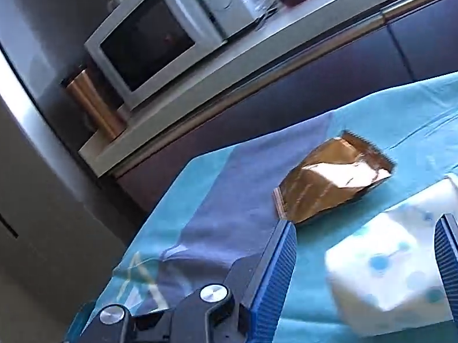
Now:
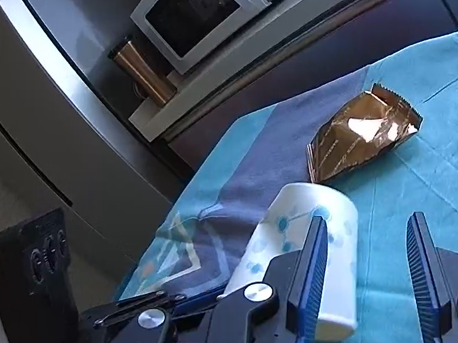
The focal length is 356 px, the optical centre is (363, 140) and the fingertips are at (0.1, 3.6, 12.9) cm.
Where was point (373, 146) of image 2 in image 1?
[347, 191]
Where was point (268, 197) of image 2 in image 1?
[236, 239]
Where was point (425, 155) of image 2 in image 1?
[397, 198]
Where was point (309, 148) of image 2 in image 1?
[277, 191]
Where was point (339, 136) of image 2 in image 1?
[310, 180]
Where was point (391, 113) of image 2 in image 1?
[362, 158]
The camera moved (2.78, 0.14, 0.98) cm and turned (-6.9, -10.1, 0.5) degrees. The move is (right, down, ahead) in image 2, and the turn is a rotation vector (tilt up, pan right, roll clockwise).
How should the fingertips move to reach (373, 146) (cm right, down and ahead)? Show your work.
Match in image 1: (347, 191)
Lens distortion: small
With the camera's turn undone = (347, 191) rotated by (6.9, 10.1, -0.5) degrees = (410, 148)
Shift in x = 410 - 373 = 37 px
Pixels from centre = 410 - 363 = 47 px
Depth = (focal length * move right - pixels from centre * move ahead) / shift = (356 * 2.78 - 47 * 0.98) / 37 = (989.68 - 46.06) / 37 = 943.62 / 37 = 25.5 cm
Right of the camera = (x - centre x) * depth / focal length = (373 - 363) * 25.5 / 356 = 0.7 cm
Down from the camera = (y - centre y) * depth / focal length = (146 - 140) * 25.5 / 356 = 0.4 cm
Offset = (right, down, depth) - fingertips = (0.7, 0.4, 25.5) - (0.1, 3.6, 12.9) = (0.6, -3.2, 12.6) cm
Would closing now pinch that exact spot? no
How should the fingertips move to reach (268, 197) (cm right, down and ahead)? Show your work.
Match in image 1: (236, 239)
Lens distortion: too large to triangulate
Depth ≈ 31.8 cm
Right of the camera ≈ -8.8 cm
Down from the camera ≈ 5.3 cm
Offset = (right, down, depth) - fingertips = (-8.8, 5.3, 31.8) - (0.1, 3.6, 12.9) = (-8.9, 1.7, 18.9) cm
Would closing now pinch that exact spot? no
